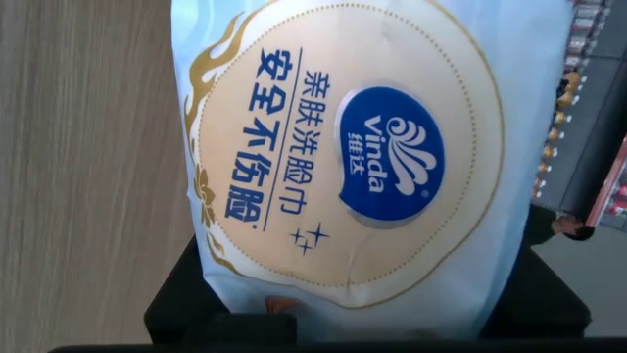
What's the depth of the point at (6, 135) in this frame? [cm] Answer in a sentence.
It's about 20.2 cm away.

I need to know if the point at (269, 100) is closer than 3 cm to the camera. Reply YES or NO.
NO

camera to the point at (448, 305) distance pls
[cm] Answer in a sentence.
I'd say 6.4 cm.

